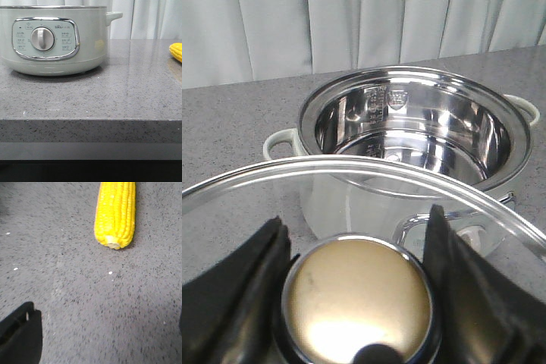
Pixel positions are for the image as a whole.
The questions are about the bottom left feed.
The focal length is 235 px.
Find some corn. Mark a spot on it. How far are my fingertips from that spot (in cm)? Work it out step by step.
Where the fingertips would meet: pixel (110, 317), depth ≈ 11.7 cm
Corn: pixel (116, 198), depth ≈ 30.0 cm
Forward = object depth - fingertip depth = 30.0 - 11.7 = 18.3 cm
Right of the fingertips ≈ 1.1 cm
Down from the fingertips ≈ -10.1 cm
Distance = √(forward² + right² + down²) = √(18.3² + 1.1² + (-10.1)²) = 20.9 cm
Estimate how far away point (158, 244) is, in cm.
31.7
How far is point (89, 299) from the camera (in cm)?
29.4
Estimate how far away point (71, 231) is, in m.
0.339
